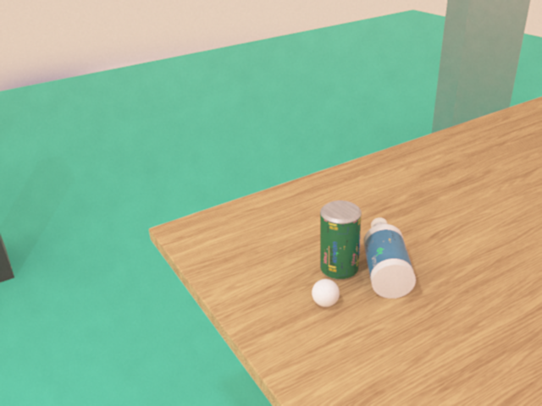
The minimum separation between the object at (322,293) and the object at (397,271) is 5.3 cm.
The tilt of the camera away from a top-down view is 59°.
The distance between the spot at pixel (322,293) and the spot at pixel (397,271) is 12.2 cm.
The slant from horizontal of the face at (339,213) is 0°.
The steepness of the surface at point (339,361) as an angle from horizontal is 0°.
